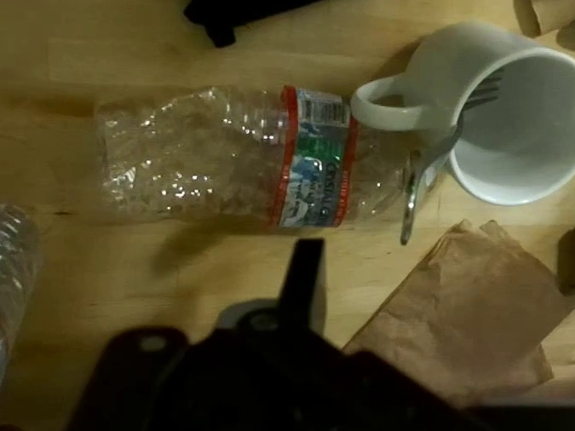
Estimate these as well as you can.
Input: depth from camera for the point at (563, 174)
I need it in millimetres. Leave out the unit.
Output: 306
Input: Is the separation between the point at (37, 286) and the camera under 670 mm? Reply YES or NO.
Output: YES
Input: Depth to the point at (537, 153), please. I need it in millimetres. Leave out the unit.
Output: 327
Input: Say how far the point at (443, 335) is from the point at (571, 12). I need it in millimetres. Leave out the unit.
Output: 248
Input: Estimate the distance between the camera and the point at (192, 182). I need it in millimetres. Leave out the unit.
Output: 346
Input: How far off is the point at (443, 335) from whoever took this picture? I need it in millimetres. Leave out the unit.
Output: 468
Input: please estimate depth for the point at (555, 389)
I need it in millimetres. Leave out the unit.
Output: 524
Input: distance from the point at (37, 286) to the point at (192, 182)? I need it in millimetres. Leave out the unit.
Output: 126
